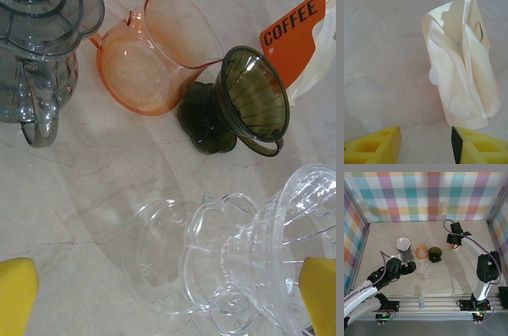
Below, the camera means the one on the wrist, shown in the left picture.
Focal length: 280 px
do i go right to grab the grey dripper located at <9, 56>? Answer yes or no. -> No.
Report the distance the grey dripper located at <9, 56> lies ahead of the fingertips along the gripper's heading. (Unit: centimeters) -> 11cm.
